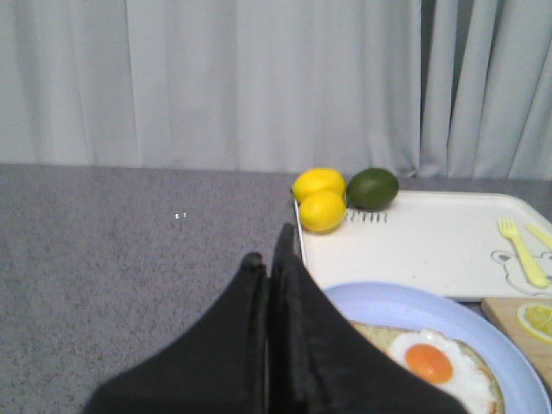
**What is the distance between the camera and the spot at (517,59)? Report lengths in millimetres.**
717

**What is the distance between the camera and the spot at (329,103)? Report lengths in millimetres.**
751

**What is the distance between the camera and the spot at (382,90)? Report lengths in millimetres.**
744

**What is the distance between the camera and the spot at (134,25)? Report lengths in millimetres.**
676

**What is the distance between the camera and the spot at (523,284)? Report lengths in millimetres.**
525

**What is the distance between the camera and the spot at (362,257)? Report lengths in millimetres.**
559

